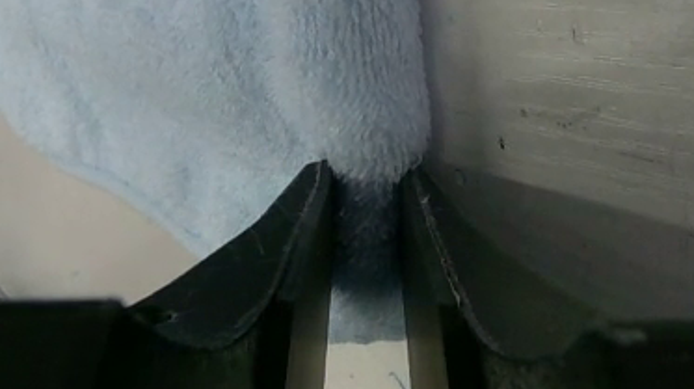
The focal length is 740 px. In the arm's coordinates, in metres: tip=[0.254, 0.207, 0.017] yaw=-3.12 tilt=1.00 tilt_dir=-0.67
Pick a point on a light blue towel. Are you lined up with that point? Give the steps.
Light blue towel: at (205, 34)
Going straight down, the gripper lands at: (366, 181)
Gap right in the image ≈ -0.057 m
Gap up in the image ≈ 0.021 m
Image right, in the arm's axes = (cos(yaw), sin(yaw)) = (cos(-3.12), sin(-3.12)) = (-1.000, -0.022)
Image up, in the arm's axes = (-sin(yaw), cos(yaw)) = (0.022, -1.000)
Move = gap right · image right + gap up · image up = -0.057 · (-1.000, -0.022) + 0.021 · (0.022, -1.000) = (0.057, -0.020) m
New position = tip + move = (0.254, 0.207) + (0.057, -0.020) = (0.311, 0.187) m
Length of the move = √(0.057² + (-0.020)²) = 0.060 m
Lined up (within 0.02 m)? 0.060 ≥ 0.02, so no
